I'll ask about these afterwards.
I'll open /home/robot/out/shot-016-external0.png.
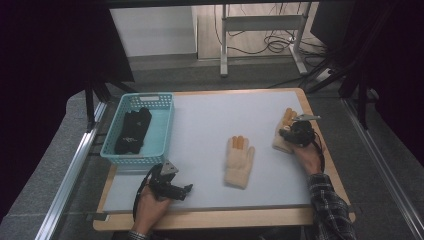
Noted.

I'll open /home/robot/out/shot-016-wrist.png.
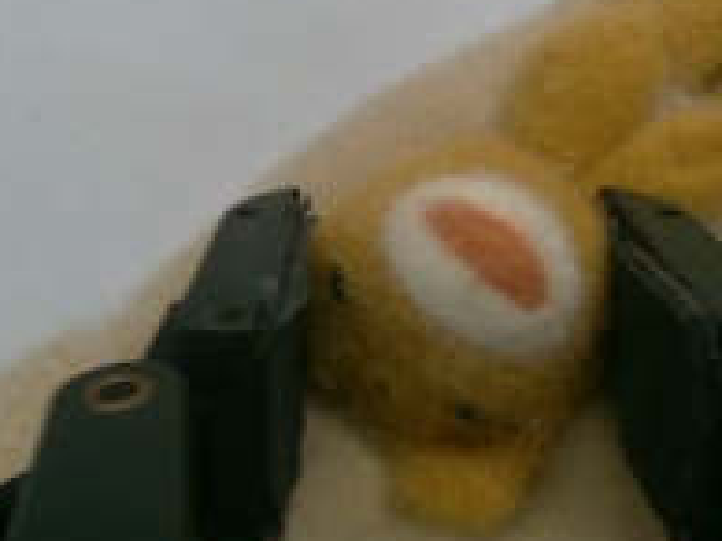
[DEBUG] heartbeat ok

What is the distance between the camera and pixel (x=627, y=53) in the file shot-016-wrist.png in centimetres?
9.5
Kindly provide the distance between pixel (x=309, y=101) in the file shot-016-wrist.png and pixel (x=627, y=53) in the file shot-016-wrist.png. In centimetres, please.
6.2
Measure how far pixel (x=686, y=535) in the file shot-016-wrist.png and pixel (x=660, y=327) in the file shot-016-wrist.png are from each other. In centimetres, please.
1.9
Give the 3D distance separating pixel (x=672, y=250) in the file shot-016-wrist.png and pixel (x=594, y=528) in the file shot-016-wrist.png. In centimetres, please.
3.0
